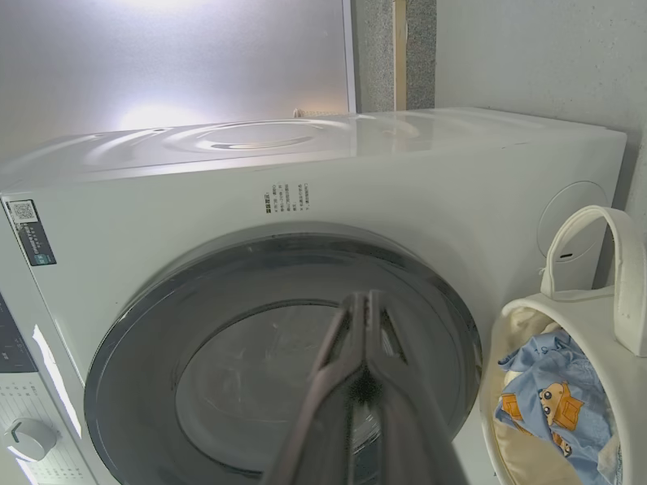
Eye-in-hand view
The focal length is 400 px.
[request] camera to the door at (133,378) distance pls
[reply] 46.7 centimetres
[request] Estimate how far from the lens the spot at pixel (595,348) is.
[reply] 33.0 centimetres
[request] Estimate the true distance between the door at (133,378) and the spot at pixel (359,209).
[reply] 31.6 centimetres
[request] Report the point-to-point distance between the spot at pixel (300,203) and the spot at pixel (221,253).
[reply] 9.7 centimetres
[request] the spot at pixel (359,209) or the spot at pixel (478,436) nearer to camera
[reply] the spot at pixel (359,209)
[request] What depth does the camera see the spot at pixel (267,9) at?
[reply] 120.1 centimetres
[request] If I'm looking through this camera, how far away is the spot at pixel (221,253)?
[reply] 40.1 centimetres
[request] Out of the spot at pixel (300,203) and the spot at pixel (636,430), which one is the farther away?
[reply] the spot at pixel (300,203)
